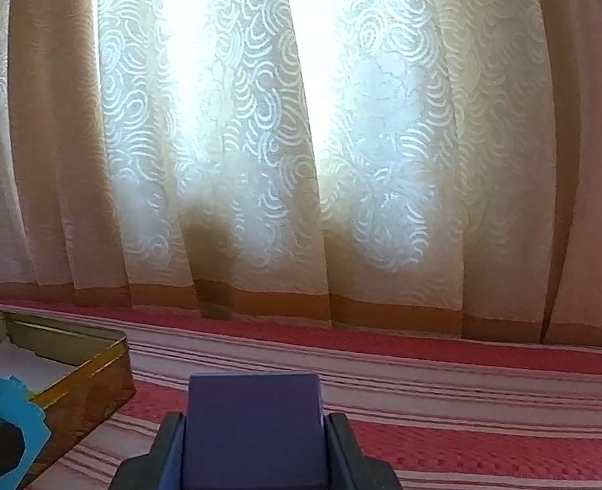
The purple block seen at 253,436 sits ten centimetres from the camera.
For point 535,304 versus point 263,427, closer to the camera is point 263,427.
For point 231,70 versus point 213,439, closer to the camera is point 213,439.
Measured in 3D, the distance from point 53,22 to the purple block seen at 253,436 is fifty-six centimetres.
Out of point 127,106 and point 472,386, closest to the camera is point 472,386.
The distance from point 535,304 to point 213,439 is forty-three centimetres.
